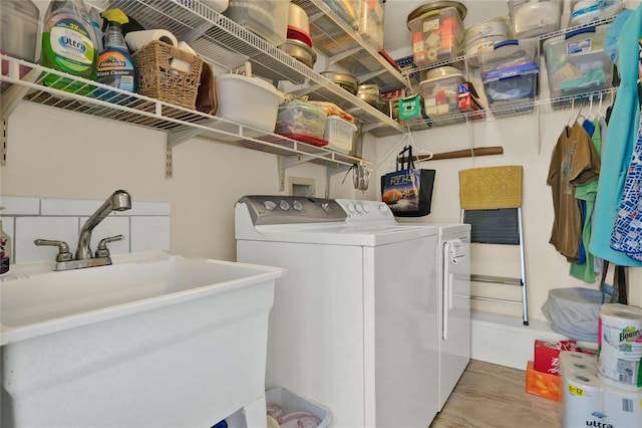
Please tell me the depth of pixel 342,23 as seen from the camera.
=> 201.0 centimeters.
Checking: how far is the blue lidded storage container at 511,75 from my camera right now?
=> 218.4 centimeters.
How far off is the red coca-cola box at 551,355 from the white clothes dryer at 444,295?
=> 78.2 centimeters.
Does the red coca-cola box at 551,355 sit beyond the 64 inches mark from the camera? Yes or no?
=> Yes.
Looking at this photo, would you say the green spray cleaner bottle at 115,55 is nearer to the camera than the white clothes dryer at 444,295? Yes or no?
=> Yes.
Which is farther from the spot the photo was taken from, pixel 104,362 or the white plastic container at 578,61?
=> The white plastic container at 578,61.
